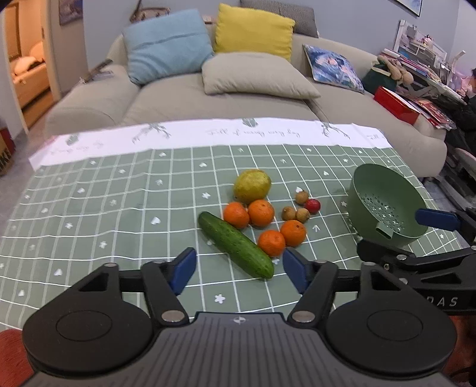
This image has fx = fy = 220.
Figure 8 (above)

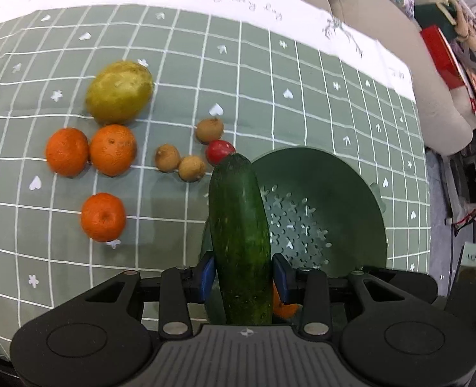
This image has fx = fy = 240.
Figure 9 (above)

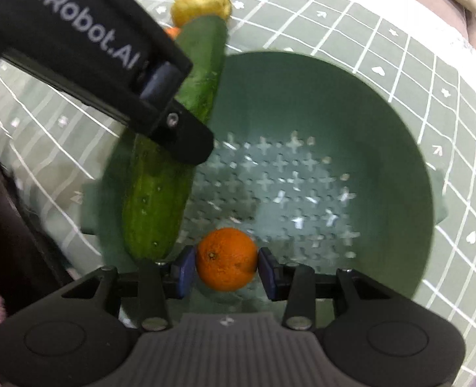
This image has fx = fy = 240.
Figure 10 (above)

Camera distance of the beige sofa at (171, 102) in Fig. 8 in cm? 73.0 centimetres.
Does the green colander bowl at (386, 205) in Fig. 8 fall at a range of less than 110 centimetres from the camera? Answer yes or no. Yes.
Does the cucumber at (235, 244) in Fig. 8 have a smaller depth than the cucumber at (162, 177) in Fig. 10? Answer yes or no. No.
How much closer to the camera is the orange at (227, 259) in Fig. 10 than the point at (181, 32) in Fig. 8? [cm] 74.0 centimetres.
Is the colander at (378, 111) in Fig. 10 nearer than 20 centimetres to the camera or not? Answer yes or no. Yes.
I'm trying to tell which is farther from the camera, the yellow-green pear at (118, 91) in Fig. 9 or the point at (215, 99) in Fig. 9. The point at (215, 99) in Fig. 9.
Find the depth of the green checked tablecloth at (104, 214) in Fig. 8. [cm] 36.9 centimetres.
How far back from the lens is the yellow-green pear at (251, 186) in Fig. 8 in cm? 38.3 centimetres.
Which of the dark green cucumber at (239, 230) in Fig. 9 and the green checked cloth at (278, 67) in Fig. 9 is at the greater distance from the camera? The green checked cloth.
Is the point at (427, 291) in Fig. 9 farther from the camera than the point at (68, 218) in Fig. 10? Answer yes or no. No.
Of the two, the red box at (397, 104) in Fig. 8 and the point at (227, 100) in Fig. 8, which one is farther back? The red box at (397, 104) in Fig. 8.
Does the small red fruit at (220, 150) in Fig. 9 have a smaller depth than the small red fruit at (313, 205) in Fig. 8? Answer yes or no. Yes.
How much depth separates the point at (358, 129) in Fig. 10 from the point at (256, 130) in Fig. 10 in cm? 5.3 centimetres.
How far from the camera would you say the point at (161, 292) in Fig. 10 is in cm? 7.4 centimetres.
